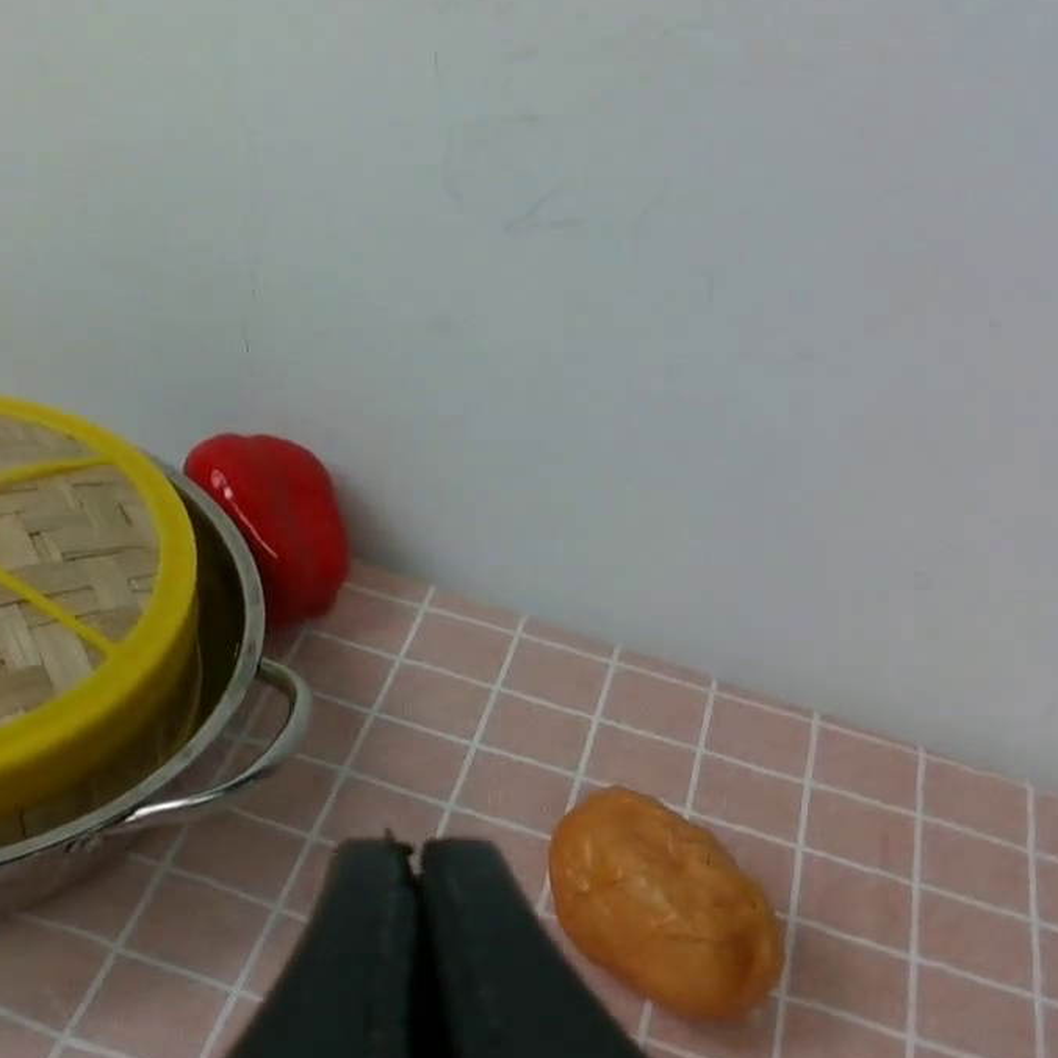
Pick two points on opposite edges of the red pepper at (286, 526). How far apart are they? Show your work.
Real size ≈ 9.3 cm
Endpoints: (236, 435), (331, 606)
Size in pixels = √((331 − 236)² + (606 − 435)²) = 196 px
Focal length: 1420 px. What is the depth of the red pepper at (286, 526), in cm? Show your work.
Depth = focal length × real size / size in pixels = 1420 × 9.3 / 196 = 67.4 cm
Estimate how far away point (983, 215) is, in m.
0.53
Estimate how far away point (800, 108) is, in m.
0.54
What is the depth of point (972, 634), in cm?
63.5
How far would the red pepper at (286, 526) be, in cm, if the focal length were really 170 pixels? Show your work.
Depth = focal length × real size / size in pixels = 170 × 9.3 / 196 = 8.1 cm
